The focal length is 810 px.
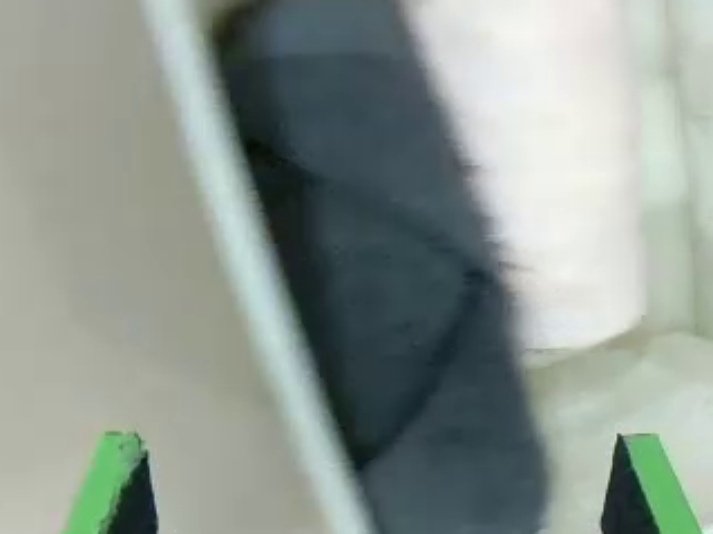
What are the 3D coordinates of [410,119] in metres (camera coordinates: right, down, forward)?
(0.017, -0.048, 0.262)

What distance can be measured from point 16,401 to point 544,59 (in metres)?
0.272

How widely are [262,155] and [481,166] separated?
0.260 feet

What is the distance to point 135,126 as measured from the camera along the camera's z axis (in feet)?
1.047

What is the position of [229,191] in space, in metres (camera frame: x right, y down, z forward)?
(-0.033, -0.020, 0.211)

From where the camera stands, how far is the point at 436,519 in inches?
10.29

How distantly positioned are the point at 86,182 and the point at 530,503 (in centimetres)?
21.6

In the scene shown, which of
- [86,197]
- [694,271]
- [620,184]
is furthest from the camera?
[694,271]

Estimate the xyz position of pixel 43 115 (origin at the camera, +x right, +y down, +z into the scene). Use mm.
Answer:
(-128, -62, 312)

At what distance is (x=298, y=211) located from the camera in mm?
251

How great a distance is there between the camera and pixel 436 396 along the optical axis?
0.850ft

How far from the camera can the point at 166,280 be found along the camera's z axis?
1.124 ft

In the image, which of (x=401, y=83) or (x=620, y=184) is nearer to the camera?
(x=401, y=83)

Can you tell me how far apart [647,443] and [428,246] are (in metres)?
0.141

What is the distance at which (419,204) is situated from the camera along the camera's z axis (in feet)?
0.852

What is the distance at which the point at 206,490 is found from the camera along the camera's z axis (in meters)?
0.379

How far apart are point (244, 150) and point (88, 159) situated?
101 mm

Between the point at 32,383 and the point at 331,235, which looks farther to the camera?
the point at 32,383

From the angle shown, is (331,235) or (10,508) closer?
(331,235)

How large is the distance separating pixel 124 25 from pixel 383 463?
0.638 feet

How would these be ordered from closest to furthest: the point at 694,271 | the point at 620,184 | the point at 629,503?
the point at 629,503 < the point at 620,184 < the point at 694,271

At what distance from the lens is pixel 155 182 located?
328 millimetres

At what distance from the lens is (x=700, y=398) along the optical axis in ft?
1.090
